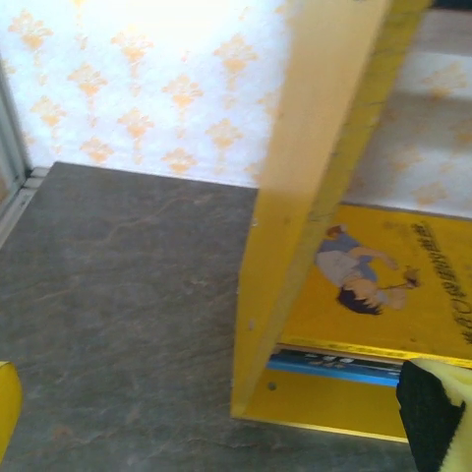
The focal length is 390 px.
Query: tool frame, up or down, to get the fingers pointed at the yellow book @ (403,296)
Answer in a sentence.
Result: In the gripper's frame, the vertical direction toward the yellow book @ (403,296) is down.
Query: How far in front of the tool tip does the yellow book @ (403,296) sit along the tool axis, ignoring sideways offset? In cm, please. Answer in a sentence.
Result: The forward distance from the fingertips along the gripper's pointing direction to the yellow book @ (403,296) is 19.5 cm.
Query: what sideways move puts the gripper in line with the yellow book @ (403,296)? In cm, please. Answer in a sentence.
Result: Taken left-right from the claw, the yellow book @ (403,296) is located 16.1 cm to the right.
